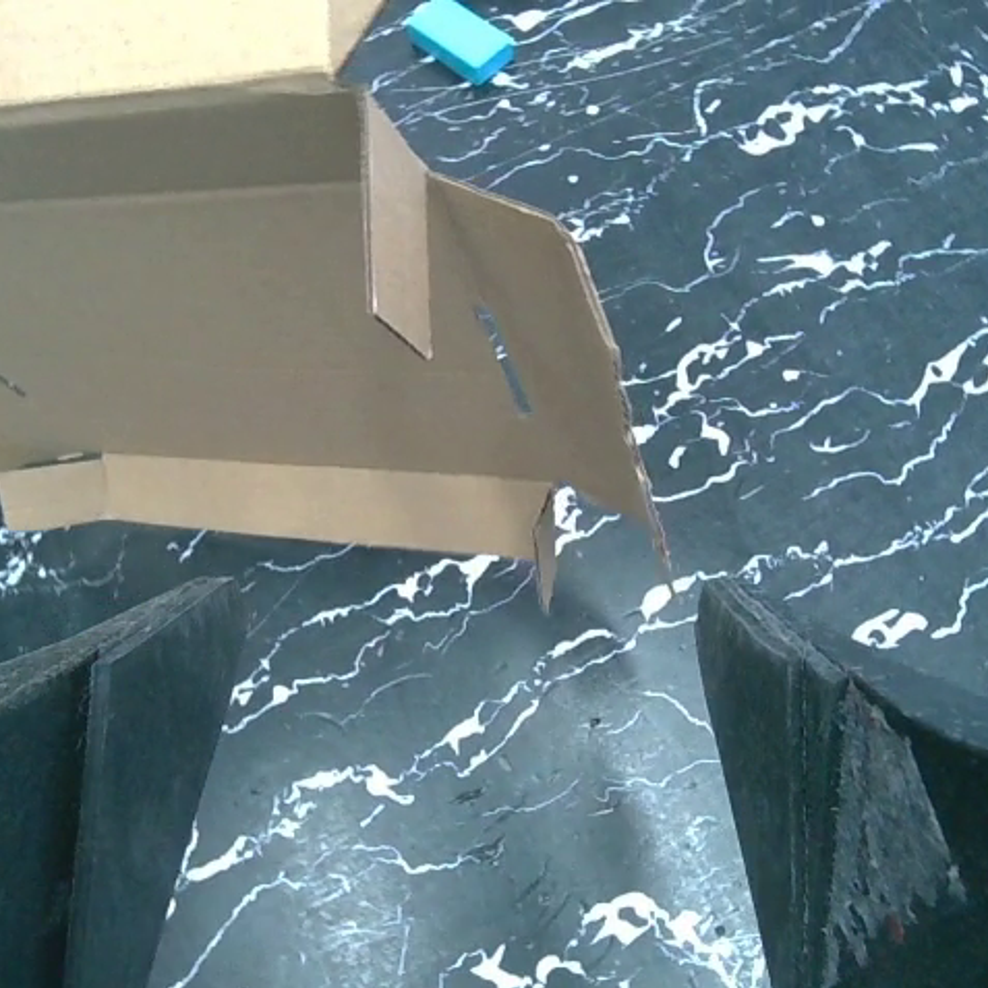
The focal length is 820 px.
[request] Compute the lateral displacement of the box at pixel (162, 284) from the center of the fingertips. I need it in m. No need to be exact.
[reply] left: 0.08 m
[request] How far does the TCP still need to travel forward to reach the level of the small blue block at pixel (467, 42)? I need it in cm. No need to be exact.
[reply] about 40 cm
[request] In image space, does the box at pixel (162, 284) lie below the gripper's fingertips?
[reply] no
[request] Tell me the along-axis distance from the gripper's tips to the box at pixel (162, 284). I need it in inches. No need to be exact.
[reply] about 4 in
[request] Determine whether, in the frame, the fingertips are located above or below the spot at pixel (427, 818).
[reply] above
